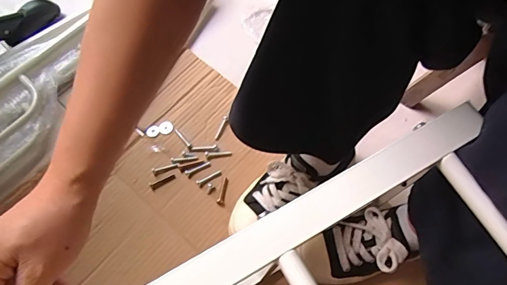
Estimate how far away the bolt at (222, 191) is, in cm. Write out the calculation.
Edge pixels: (225, 177), (219, 205)
Real size ≈ 4.7 cm
Apparent size = √((225 - 219)² + (205 - 177)²) = 29 px
Focal length ≈ 390 px
Distance = focal length · real size / apparent size = 390 · 4.7 / 29 = 63.2 cm
